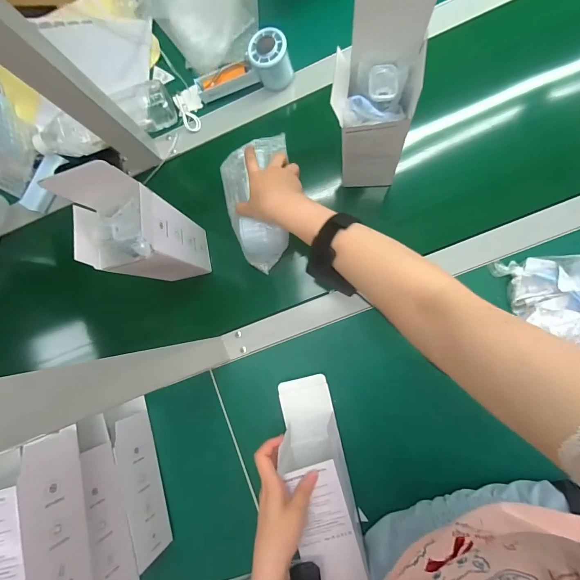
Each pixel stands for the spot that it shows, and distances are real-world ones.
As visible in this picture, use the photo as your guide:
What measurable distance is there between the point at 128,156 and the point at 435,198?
123.0cm

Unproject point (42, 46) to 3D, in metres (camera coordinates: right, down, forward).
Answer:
(-0.251, -0.247, 0.333)

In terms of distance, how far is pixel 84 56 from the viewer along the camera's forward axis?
0.576m

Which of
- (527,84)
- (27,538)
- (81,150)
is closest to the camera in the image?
(27,538)

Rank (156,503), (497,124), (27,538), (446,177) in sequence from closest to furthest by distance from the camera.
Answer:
(27,538) → (156,503) → (497,124) → (446,177)

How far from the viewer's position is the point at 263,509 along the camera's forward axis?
359 millimetres

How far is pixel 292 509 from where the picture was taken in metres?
0.360

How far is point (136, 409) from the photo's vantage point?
498mm

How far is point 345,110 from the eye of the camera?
0.336 metres

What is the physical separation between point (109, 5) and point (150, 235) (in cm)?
50.1

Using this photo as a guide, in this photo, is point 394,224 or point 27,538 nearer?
point 27,538

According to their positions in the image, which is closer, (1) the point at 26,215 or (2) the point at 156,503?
(2) the point at 156,503

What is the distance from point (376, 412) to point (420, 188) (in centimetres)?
117.3

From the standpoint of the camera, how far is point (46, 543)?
0.327m

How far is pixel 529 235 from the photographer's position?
1.954 ft

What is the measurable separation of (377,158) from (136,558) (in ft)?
1.984

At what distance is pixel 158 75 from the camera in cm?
55.7

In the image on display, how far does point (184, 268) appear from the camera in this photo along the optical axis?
484 mm

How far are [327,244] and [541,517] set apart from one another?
1.051 ft

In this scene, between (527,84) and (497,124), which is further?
(497,124)

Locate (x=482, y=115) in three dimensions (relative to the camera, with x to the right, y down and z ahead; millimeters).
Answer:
(677, -611, 1154)

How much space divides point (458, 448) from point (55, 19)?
95.4 centimetres

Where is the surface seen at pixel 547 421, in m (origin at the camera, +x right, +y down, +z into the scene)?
(0.163, 0.083, 0.208)
